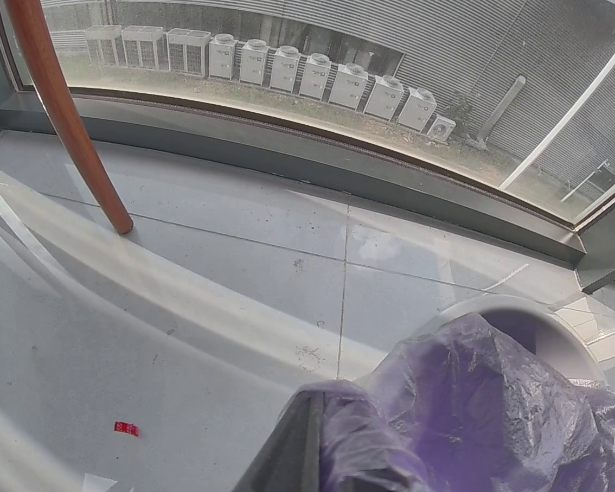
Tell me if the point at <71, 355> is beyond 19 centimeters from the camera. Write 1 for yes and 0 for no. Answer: 1
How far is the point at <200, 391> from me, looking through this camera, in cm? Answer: 28.3
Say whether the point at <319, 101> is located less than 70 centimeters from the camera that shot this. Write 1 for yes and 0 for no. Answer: 1
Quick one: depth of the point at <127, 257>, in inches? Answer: 13.4
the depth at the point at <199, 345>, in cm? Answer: 30.8
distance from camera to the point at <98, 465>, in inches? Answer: 8.4
